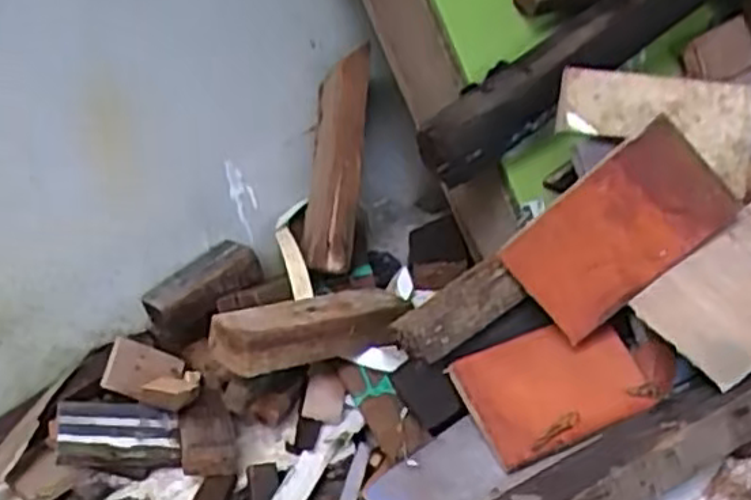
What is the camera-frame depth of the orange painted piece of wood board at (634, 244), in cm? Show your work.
Edge pixels: (531, 299), (704, 160)
Actual span across the view: about 20.3 cm
Span in pixels = sqrt((704 - 531)^2 + (299 - 160)^2) = 222 px
Focal length: about 850 px
Depth = focal length * actual span / span in pixels = 850 * 20.3 / 222 = 77.7 cm
